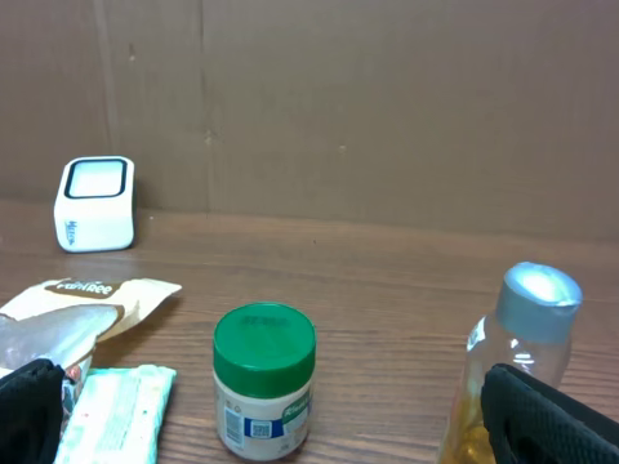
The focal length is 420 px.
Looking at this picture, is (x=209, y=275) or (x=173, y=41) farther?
(x=173, y=41)

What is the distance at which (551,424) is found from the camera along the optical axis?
75 mm

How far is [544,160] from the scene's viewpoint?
22.84 inches

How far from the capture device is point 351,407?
0.319m

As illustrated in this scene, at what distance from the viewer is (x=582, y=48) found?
0.519m

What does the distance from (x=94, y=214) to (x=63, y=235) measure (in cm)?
4.6

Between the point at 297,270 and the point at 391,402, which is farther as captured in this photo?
the point at 297,270

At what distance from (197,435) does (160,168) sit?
0.430 m

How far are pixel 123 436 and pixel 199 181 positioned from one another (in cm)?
42.2

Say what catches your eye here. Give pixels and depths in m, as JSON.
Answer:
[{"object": "cardboard wall", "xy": [391, 105], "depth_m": 0.559}]

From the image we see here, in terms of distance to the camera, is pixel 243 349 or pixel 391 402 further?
pixel 391 402

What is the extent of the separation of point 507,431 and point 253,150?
1.788 feet

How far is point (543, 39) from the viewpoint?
515mm

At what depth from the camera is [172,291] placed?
39.6cm

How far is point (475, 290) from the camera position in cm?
48.3

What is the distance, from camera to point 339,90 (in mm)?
554

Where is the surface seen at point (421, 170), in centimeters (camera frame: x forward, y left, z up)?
(59.6, -15.5, 8.6)

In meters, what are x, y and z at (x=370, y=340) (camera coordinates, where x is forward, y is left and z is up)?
(0.393, -0.056, -0.101)
